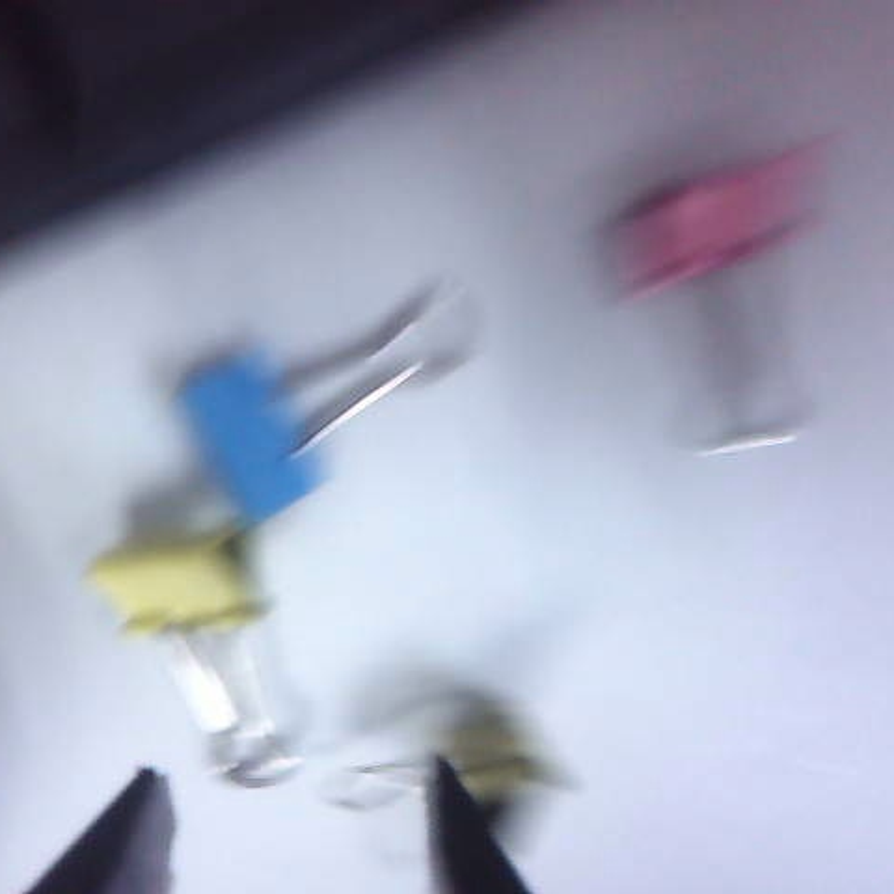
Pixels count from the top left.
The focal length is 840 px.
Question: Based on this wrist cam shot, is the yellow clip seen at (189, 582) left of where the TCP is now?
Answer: yes

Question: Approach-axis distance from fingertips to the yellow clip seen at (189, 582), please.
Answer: About 34 mm along the axis.

